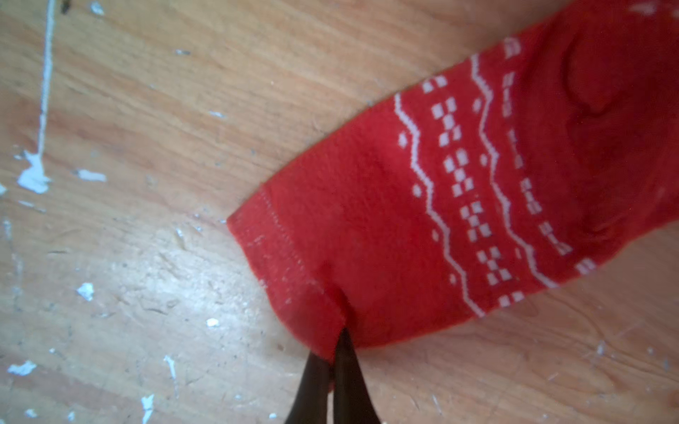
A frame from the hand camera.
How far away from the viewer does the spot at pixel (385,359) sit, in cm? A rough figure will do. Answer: 10 centimetres
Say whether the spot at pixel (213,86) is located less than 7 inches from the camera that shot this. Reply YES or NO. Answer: YES
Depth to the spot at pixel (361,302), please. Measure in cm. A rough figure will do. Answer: 9 centimetres
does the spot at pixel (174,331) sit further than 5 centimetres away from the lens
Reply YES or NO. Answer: YES
